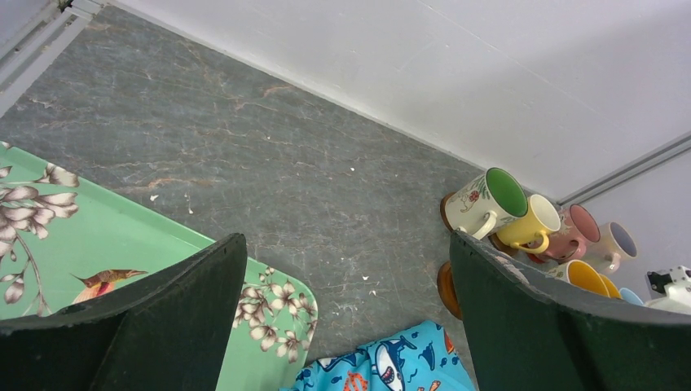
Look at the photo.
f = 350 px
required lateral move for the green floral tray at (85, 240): Left.
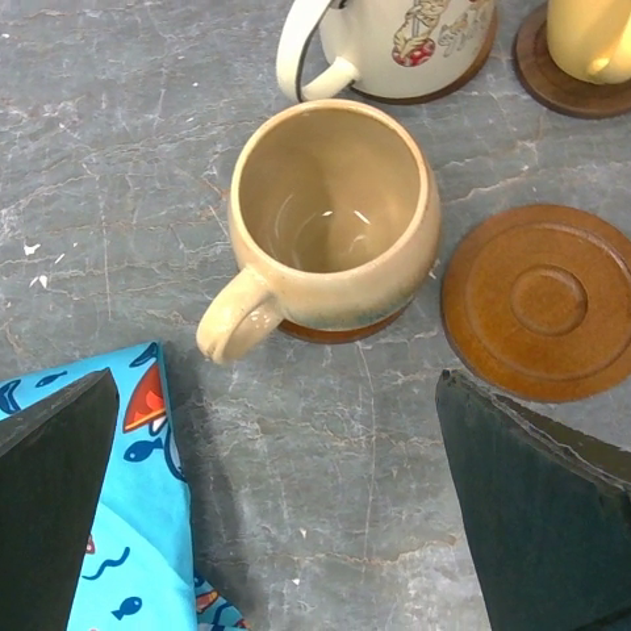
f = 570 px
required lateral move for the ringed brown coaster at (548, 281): Right.
